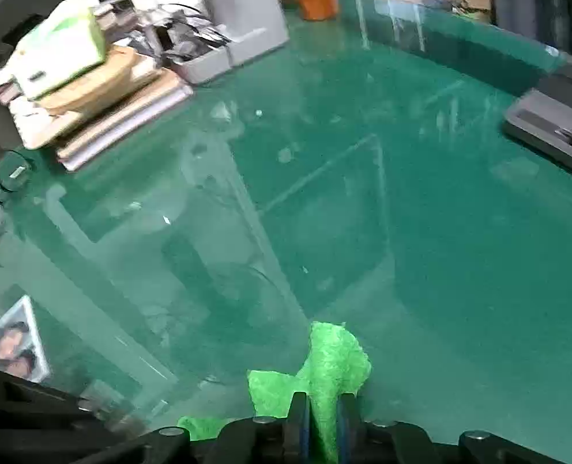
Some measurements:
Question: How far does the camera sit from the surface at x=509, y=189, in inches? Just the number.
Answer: 9.4

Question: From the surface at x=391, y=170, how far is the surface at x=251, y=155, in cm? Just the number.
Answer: 10.6

